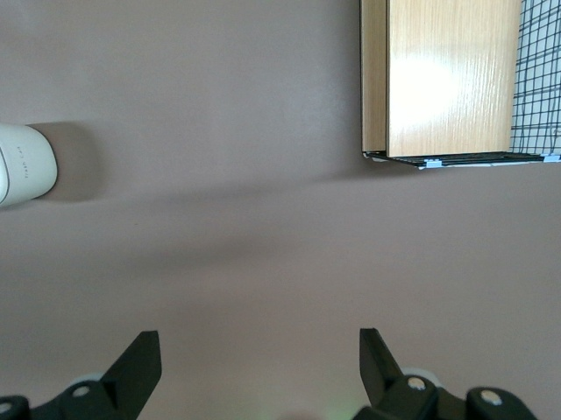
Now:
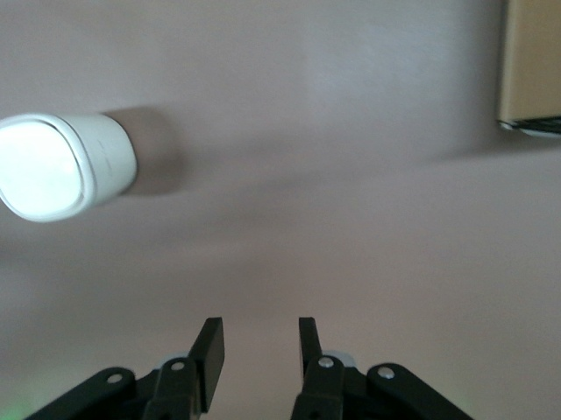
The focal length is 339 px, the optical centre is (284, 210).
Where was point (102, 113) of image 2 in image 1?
[28, 125]
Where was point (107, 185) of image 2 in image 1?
[21, 188]
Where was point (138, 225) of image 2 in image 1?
[55, 229]
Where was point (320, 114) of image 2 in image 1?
[221, 138]
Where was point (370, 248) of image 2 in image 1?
[265, 255]
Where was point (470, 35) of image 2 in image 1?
[336, 84]
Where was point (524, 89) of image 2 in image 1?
[376, 127]
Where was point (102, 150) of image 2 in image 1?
[20, 155]
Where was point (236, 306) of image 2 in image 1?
[145, 308]
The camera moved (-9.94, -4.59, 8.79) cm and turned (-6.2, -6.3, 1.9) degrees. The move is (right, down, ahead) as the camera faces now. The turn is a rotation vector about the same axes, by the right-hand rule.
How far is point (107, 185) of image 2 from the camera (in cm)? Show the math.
Match in image 1: (21, 188)
Lens distortion: small
With the camera's turn undone = (21, 188) rotated by (6.2, 6.3, -1.9) degrees = (73, 161)
Parallax in x = 73 - 107 = -34 px
Pixels from centre = 73 - 284 = -211 px
Depth = (focal length · move right - pixels from centre · move ahead) / parallax = (339 · (-9.94) - (-211) · 8.79) / (-34) = (-3369.66 - (-1854.69)) / (-34) = -1514.97 / (-34) = 44.6 cm
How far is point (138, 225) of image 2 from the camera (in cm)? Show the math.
Match in image 1: (55, 229)
Lens distortion: small
With the camera's turn undone = (55, 229) rotated by (6.2, 6.3, -1.9) degrees = (106, 199)
Parallax in x = 106 - 138 = -32 px
Pixels from centre = 106 - 284 = -178 px
Depth = (focal length · move right - pixels from centre · move ahead) / parallax = (339 · (-9.94) - (-178) · 8.79) / (-32) = (-3369.66 - (-1564.62)) / (-32) = -1805.04 / (-32) = 56.4 cm
